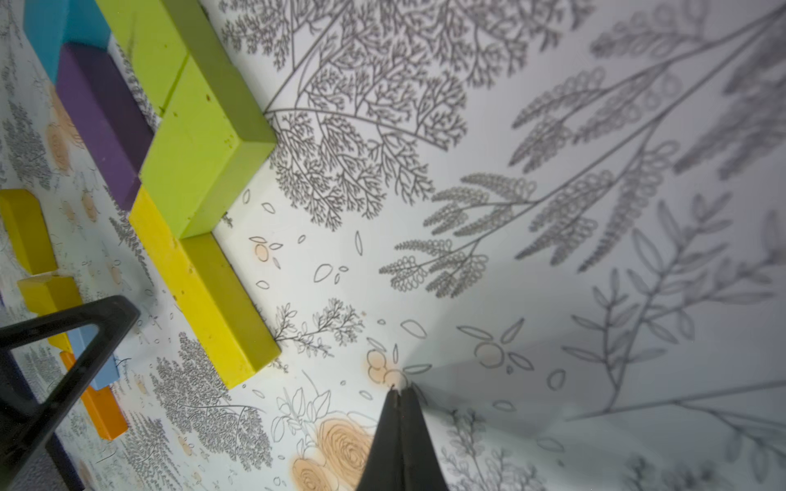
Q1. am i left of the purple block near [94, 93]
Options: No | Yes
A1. No

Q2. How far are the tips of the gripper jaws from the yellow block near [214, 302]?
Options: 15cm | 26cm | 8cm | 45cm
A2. 8cm

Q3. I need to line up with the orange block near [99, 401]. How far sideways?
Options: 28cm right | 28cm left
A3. 28cm left

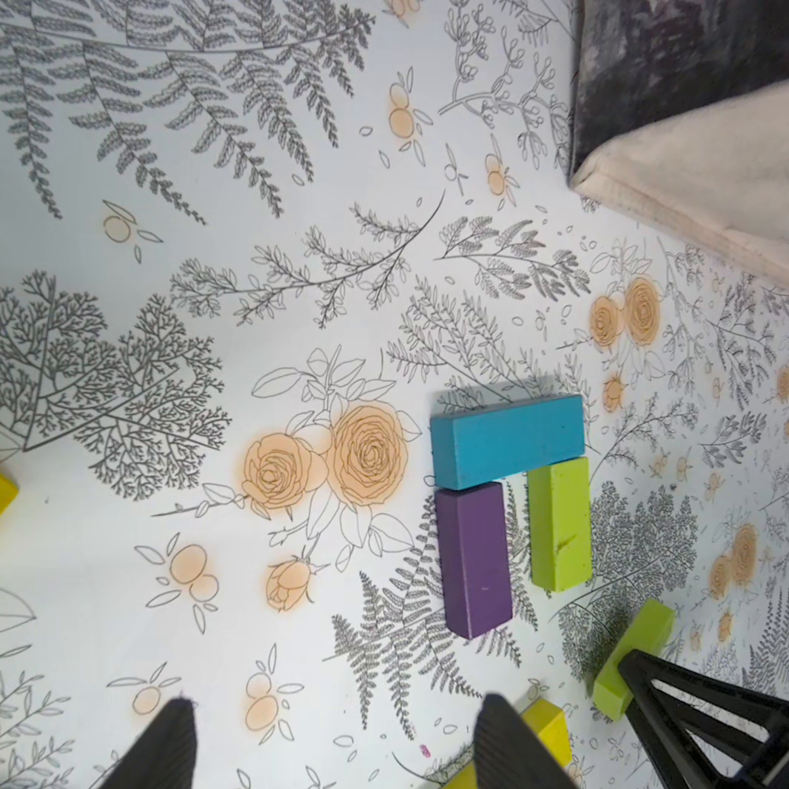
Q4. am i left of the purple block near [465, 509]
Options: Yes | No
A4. Yes

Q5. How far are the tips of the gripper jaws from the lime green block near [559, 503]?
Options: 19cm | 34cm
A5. 19cm

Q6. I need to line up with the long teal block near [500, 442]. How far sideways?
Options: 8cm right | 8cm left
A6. 8cm right

